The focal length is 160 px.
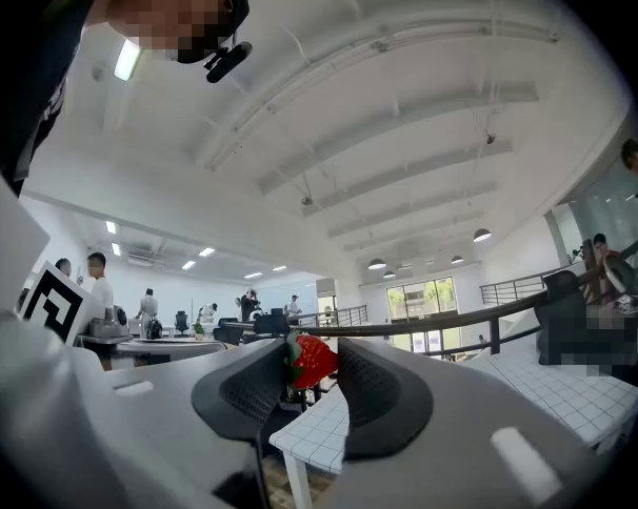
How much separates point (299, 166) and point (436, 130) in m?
2.548

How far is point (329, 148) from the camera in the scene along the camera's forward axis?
7.726 ft

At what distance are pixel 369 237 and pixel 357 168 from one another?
10.163ft

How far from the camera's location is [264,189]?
2.992m

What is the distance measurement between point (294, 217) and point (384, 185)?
2293 millimetres

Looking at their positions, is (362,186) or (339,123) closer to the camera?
(339,123)

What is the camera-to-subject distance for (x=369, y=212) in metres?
4.518

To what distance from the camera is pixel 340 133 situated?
7.057ft

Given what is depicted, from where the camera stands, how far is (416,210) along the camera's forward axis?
13.418 ft

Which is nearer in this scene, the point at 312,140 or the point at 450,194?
the point at 312,140

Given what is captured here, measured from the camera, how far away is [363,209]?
14.228 feet

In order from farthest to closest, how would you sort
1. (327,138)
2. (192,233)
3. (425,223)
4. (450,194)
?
(425,223)
(450,194)
(327,138)
(192,233)

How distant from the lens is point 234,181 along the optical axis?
2.573 metres

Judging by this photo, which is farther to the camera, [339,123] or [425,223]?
[425,223]

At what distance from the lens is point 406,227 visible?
5092 mm

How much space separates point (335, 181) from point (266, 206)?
5.102 ft

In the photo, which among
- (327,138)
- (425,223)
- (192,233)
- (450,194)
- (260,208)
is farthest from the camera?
(425,223)

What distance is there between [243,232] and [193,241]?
2.945 ft

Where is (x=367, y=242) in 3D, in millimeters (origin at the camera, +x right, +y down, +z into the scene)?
(1832, -455, 5816)

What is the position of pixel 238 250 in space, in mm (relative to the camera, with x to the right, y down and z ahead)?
(-1378, -68, 2532)

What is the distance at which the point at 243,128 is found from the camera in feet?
5.233

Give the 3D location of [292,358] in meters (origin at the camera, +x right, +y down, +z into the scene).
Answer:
(-0.017, 0.068, 0.092)

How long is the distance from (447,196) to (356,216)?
2714mm
